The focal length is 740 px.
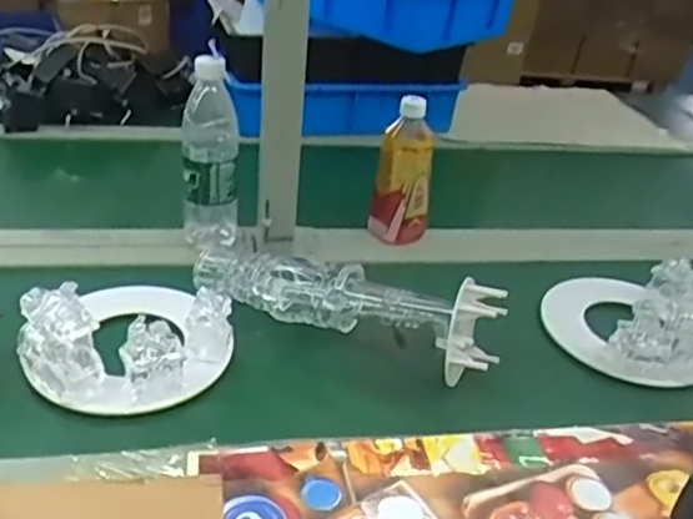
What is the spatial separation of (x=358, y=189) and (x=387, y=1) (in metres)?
0.380

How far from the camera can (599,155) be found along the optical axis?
1.456 meters

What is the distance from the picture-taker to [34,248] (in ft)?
2.792

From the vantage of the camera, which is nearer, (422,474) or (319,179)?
(422,474)

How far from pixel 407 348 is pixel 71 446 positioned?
0.336 metres

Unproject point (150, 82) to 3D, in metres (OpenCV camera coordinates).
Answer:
(-0.318, -0.287, 1.200)

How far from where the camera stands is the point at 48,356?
0.628 metres

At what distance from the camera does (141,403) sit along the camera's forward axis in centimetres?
64.4

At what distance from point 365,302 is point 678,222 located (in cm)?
120.4

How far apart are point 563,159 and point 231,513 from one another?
3.603 ft

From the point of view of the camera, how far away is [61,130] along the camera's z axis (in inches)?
44.34

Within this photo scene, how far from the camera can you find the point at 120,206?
1.245 metres

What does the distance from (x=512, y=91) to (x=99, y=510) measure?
1175 mm

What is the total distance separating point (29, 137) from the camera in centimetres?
111.9

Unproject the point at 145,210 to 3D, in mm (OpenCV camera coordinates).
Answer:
(-340, -83, 1251)

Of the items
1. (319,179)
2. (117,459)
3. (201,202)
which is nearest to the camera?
(117,459)

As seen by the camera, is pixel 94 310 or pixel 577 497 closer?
pixel 577 497

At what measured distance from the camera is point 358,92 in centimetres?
123.6

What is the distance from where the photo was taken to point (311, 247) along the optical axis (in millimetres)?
905

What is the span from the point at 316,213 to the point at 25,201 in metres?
0.536

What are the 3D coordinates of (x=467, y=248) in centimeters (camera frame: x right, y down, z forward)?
(15.9, -1.4, 96.9)

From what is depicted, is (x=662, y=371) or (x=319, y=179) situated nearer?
(x=662, y=371)

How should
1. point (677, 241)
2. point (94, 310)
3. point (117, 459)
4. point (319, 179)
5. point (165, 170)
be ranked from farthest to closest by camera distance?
point (319, 179)
point (165, 170)
point (677, 241)
point (94, 310)
point (117, 459)
